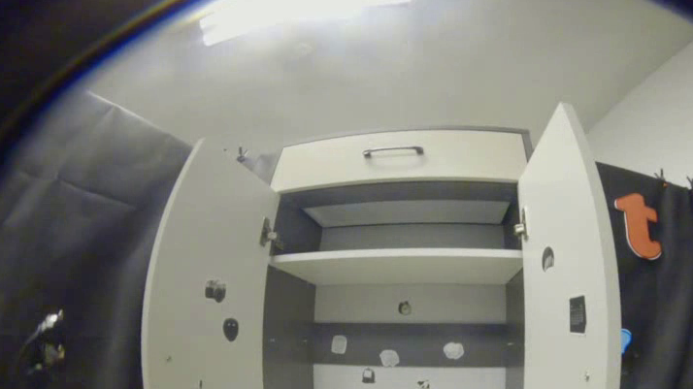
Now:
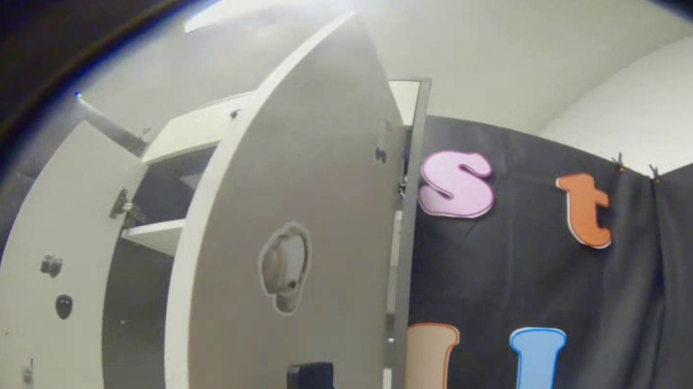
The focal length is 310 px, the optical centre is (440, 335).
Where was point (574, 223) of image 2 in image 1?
[631, 239]
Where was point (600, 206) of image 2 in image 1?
[650, 221]
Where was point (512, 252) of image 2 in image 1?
hidden
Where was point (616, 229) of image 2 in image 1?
[665, 241]
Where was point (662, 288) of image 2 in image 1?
out of view
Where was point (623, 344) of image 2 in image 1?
[676, 340]
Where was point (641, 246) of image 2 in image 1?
[685, 254]
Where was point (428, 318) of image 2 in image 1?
hidden
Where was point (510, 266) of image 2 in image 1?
hidden
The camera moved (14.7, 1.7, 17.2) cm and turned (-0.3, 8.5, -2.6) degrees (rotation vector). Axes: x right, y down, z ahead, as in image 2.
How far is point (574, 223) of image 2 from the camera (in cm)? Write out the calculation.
Match in image 1: (631, 239)
Lens distortion: too large to triangulate
Estimated depth ≈ 77.8 cm
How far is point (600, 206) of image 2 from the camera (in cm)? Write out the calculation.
Match in image 1: (650, 221)
Lens distortion: too large to triangulate
Estimated depth ≈ 80.0 cm
